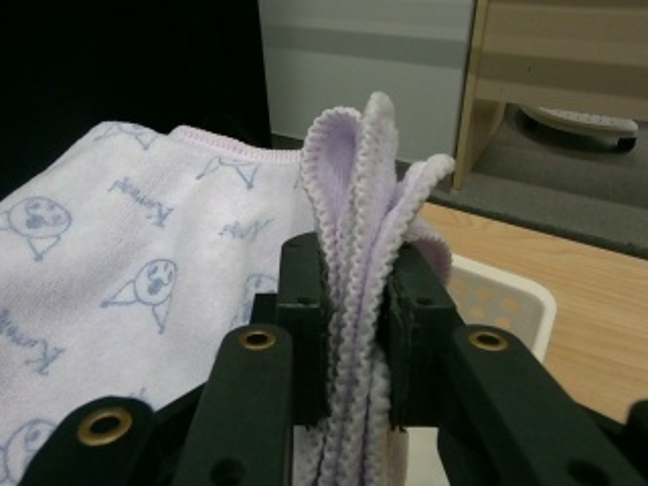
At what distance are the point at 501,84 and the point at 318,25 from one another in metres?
0.575

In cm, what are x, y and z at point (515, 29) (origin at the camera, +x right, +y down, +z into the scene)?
(49.5, -55.4, 115.2)

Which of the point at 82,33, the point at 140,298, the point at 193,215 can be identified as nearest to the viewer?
the point at 140,298

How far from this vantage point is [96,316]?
0.130 metres

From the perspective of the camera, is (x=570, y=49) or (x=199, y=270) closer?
(x=199, y=270)

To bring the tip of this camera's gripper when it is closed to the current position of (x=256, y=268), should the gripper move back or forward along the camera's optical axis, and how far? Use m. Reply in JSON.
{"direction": "forward", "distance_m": 0.023}

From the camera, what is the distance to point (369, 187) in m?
0.096

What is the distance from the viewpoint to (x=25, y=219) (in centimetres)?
14.3

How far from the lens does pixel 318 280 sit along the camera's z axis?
85mm

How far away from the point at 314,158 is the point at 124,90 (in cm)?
109.7

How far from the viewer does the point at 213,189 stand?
0.548ft

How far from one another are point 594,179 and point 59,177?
1695 millimetres

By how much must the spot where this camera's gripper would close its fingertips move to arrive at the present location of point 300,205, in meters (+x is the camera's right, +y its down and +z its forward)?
(-0.013, -0.020, 0.042)

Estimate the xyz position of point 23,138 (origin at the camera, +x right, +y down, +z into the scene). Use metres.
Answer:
(-0.613, -0.213, 0.867)

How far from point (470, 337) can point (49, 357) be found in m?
0.112

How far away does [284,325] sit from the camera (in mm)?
77

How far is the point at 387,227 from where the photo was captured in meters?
0.094

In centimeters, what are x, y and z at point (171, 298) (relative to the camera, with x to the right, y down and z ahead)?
(-4.7, 1.7, 13.2)

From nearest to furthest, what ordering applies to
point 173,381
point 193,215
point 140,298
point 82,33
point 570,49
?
1. point 173,381
2. point 140,298
3. point 193,215
4. point 82,33
5. point 570,49

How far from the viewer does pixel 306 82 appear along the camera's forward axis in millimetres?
1487

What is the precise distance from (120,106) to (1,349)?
1.073 meters

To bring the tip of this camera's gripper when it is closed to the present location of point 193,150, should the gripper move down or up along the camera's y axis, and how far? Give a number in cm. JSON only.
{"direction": "up", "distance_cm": 4.5}

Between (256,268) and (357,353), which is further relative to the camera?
(256,268)

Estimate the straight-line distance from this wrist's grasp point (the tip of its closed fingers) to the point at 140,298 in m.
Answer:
0.066

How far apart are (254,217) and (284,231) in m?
0.017

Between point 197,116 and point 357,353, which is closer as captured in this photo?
point 357,353

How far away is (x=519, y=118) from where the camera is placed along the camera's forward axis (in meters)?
1.878
